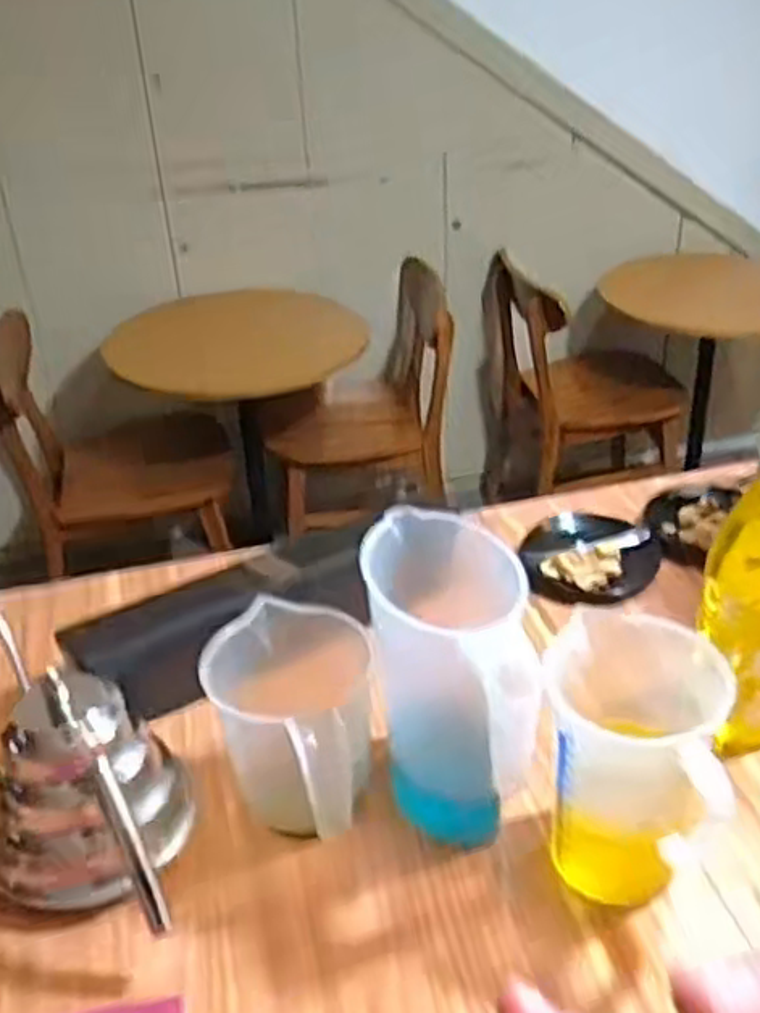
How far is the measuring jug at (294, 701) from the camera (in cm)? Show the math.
Opposite edges: (280, 598), (282, 834)
Physical size ≈ 17.0 cm
Apparent size = √((282 − 280)² + (834 − 598)²) = 236 px
Focal length ≈ 970 px
Distance = focal length × physical size / apparent size = 970 × 17.0 / 236 = 69.9 cm
